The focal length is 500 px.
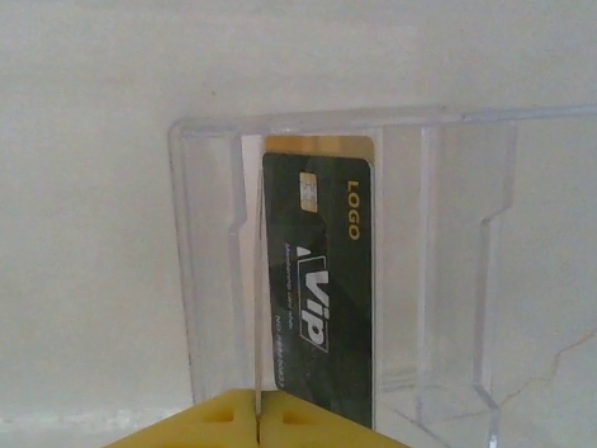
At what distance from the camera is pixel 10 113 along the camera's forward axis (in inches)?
5.96

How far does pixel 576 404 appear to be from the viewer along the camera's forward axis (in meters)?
0.217

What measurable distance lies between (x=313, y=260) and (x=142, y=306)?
0.068m

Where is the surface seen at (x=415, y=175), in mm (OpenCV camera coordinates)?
(41, -17, 183)

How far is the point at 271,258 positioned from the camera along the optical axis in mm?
161

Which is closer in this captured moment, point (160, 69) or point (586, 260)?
point (160, 69)

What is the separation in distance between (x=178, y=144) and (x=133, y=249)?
0.039 metres

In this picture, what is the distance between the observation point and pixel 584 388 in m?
0.217

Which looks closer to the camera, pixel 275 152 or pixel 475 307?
pixel 275 152

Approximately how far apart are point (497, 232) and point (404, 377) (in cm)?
6.6

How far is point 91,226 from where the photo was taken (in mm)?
163

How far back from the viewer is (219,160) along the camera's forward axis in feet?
0.551

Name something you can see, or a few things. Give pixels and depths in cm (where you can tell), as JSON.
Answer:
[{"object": "black credit card", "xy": [326, 276], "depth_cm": 14.1}, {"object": "thin pale credit card", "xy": [259, 289], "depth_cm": 17.2}, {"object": "clear plastic box", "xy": [535, 289]}]

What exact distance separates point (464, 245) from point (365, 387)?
0.265 feet

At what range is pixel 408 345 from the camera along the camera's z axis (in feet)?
0.643

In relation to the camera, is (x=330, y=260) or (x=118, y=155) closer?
(x=330, y=260)

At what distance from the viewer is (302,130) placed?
0.172 metres

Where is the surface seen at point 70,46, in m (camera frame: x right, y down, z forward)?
(-0.072, -0.056, 0.152)
